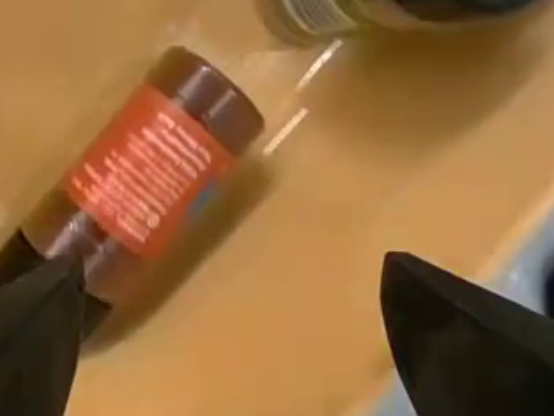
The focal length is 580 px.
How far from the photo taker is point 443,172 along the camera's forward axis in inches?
6.46

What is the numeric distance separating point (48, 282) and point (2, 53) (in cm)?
14.3

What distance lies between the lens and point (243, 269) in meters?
0.193

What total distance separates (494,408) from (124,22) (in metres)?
0.183

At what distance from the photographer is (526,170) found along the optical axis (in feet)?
0.479

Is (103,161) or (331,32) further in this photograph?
(331,32)

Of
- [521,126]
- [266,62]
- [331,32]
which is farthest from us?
[266,62]

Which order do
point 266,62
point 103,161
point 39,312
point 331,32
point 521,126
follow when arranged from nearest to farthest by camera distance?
point 39,312
point 521,126
point 103,161
point 331,32
point 266,62

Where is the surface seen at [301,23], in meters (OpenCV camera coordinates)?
(0.008, -0.065, 0.204)

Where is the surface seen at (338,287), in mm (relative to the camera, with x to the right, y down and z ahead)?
(16, 21, 160)

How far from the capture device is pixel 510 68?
172 millimetres

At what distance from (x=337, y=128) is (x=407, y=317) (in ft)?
0.398

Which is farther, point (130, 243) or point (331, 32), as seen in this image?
point (331, 32)

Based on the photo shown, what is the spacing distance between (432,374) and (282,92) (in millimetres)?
156

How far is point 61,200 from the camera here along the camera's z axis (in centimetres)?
17.9

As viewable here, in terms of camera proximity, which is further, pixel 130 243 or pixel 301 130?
pixel 301 130

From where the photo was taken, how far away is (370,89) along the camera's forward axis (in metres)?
0.212

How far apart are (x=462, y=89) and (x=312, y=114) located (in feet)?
0.204

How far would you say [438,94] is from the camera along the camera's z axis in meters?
0.186

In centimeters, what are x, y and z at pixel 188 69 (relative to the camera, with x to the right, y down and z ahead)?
(-2.9, -4.4, 18.1)

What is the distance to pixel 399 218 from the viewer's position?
164 mm

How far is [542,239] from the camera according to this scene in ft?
1.012

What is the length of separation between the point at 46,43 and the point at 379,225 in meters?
0.135
